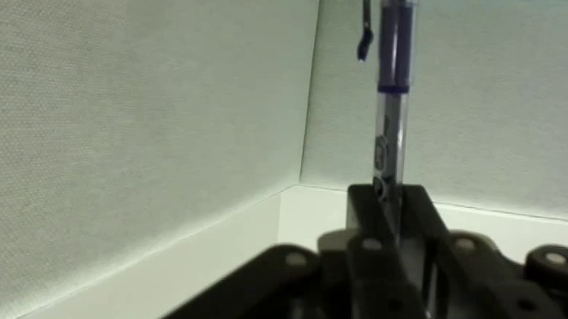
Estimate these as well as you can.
(1) Estimate how far point (x=110, y=220) lies from point (x=399, y=239) in the physical scene. Reply in plain English.
Solution: A string stretched from point (x=399, y=239) to point (x=110, y=220) would measure 286 mm.
(2) how far away is point (x=290, y=311) from the camera in this shot
Reply in plain English.
Solution: The distance from the camera to point (x=290, y=311) is 119 mm.
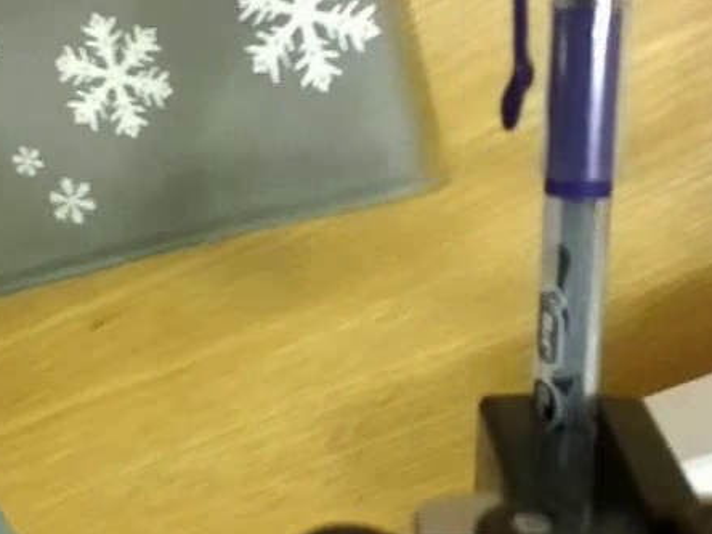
(3) Estimate how far point (x=663, y=443) lies from point (x=693, y=441) in the physical scene. Reply in plain English.
Solution: A string stretched from point (x=693, y=441) to point (x=663, y=443) would measure 112 mm.
(4) how far away is point (x=582, y=417) from the camera in this shot
Reply in plain English.
Solution: The distance from the camera to point (x=582, y=417) is 164 mm.
